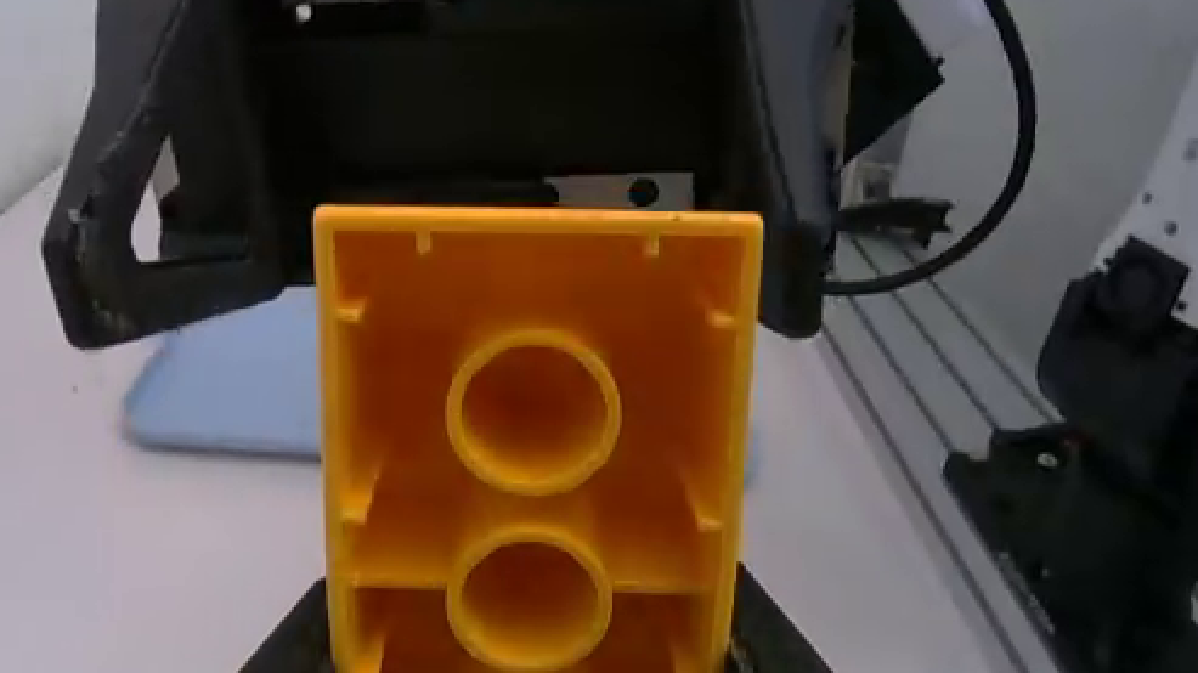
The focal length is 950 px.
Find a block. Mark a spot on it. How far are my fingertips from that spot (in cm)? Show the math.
Where the fingertips would meet: at (516, 623), depth ≈ 9.5 cm
Block: at (535, 372), depth ≈ 8.3 cm
Ahead = object depth - fingertip depth = 8.3 - 9.5 = -1.2 cm
Right of the fingertips ≈ 0.2 cm
Down from the fingertips ≈ -2.6 cm
Total distance = √(ahead² + right² + down²) = √((-1.2)² + 0.2² + (-2.6)²) = 2.9 cm
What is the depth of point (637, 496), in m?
0.08
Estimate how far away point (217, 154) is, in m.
0.16
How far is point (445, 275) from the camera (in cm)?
7.6
